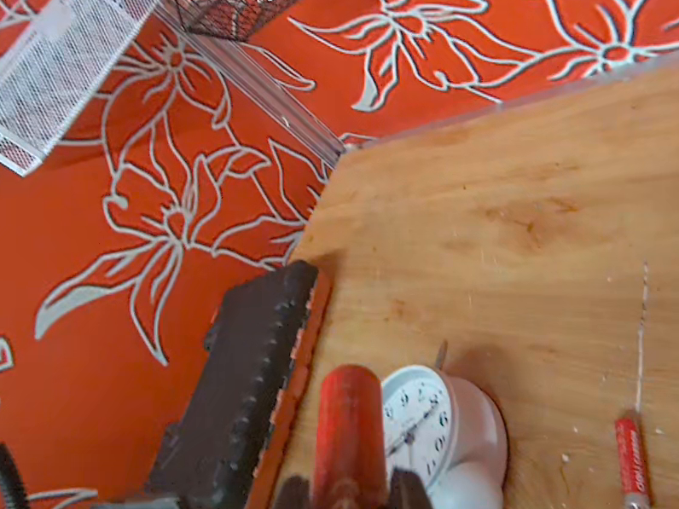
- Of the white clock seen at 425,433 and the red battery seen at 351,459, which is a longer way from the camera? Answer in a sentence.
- Of the white clock seen at 425,433 and the red battery seen at 351,459, the one farther from the camera is the white clock.
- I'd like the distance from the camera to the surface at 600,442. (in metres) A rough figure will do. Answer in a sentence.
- The z-distance from the camera to the surface at 600,442 is 0.38 metres.
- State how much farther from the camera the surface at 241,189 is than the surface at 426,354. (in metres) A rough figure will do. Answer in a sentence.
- The camera's distance to the surface at 241,189 is greater than its distance to the surface at 426,354 by 0.34 metres.
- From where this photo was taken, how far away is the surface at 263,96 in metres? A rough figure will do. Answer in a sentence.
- From where the picture was taken, the surface at 263,96 is about 0.90 metres away.
